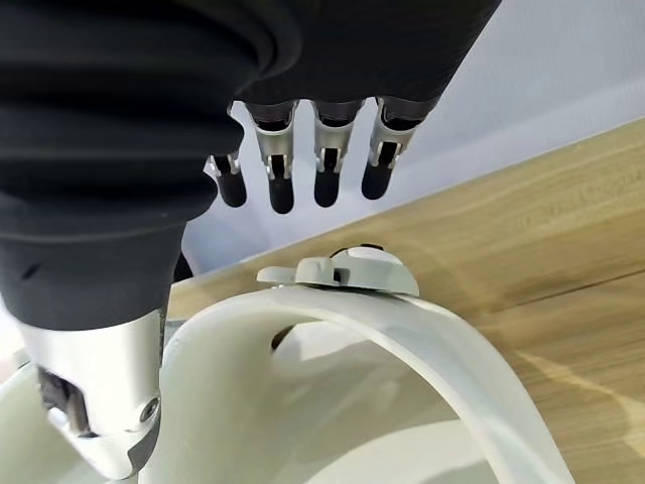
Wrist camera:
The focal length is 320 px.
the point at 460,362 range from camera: 9cm
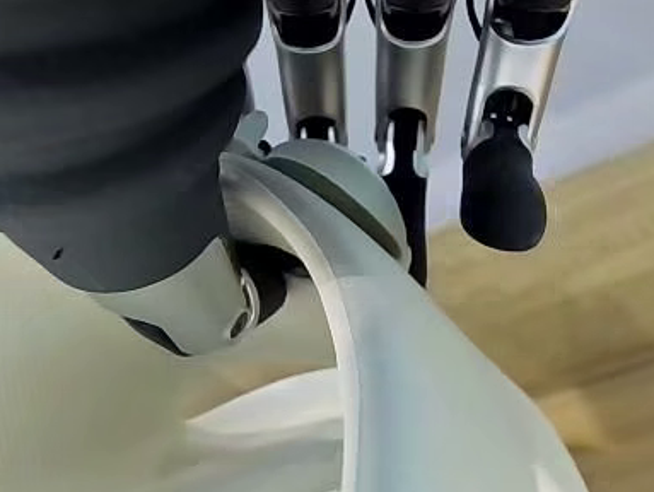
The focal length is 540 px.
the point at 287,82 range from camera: 15cm
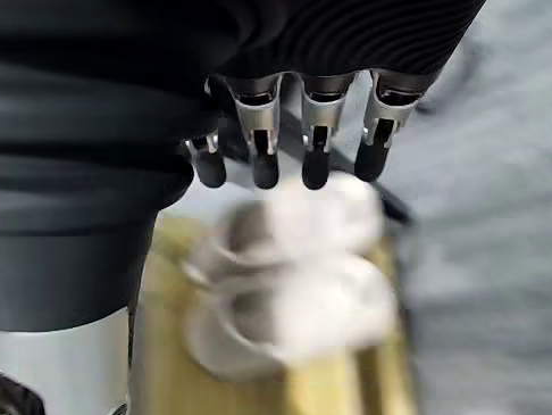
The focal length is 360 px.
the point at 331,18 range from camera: 7cm
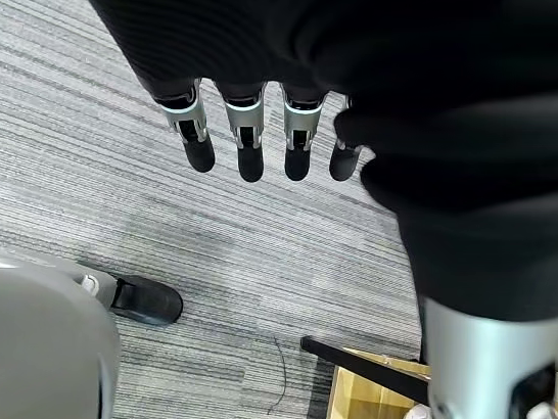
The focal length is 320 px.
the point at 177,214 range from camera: 56cm
